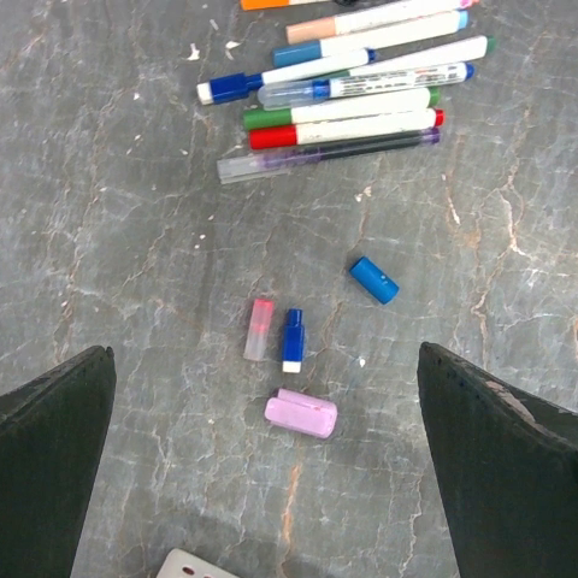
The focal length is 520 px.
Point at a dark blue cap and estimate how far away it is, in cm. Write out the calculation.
Location: (366, 273)
Edges: (355, 263), (393, 297)
Size in pixels = sqrt((393 - 355)**2 + (297 - 263)**2) = 51 px
Actual size ~ 3.1 cm
Depth = focal length * actual size / size in pixels = 520 * 3.1 / 51 = 31.6 cm
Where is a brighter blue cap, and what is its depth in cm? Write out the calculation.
Location: (299, 53)
Edges: (273, 58), (320, 48)
Size in pixels = sqrt((320 - 273)**2 + (58 - 48)**2) = 48 px
Actual size ~ 3.0 cm
Depth = focal length * actual size / size in pixels = 520 * 3.0 / 48 = 32.5 cm
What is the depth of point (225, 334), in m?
0.342
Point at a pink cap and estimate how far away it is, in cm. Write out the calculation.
Location: (302, 414)
Edges: (268, 404), (335, 423)
Size in pixels = sqrt((335 - 268)**2 + (423 - 404)**2) = 70 px
Actual size ~ 4.4 cm
Depth = focal length * actual size / size in pixels = 520 * 4.4 / 70 = 32.7 cm
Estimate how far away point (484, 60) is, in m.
0.329
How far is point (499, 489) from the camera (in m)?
0.095
